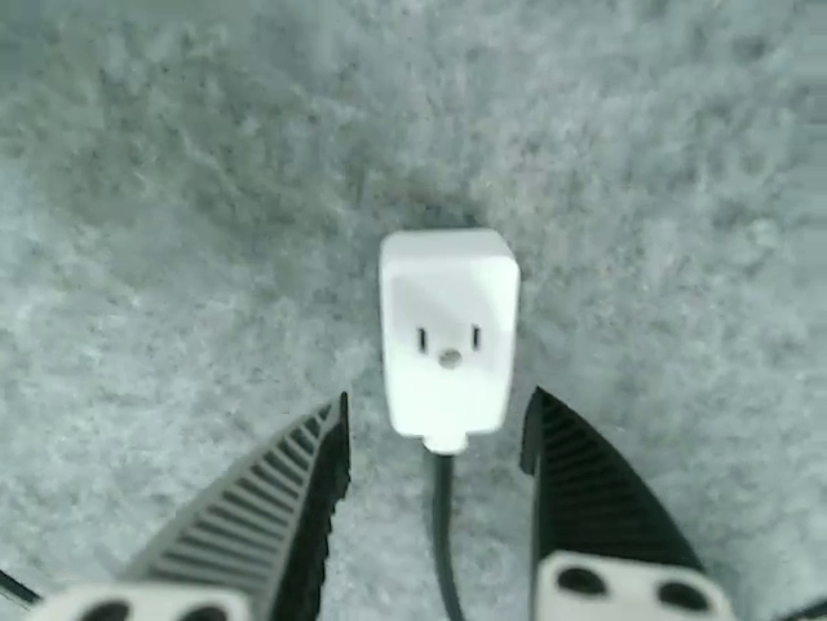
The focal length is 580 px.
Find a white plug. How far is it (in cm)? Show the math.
Pixel: (449, 283)
Opposite edges: (383, 341), (514, 341)
Apparent size = 514 − 383 = 131 px
Actual size ≈ 3.2 cm
Depth = focal length × actual size / apparent size = 580 × 3.2 / 131 = 14.2 cm
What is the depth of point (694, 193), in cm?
14.6
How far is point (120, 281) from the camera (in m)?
0.151
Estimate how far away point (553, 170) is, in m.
0.144
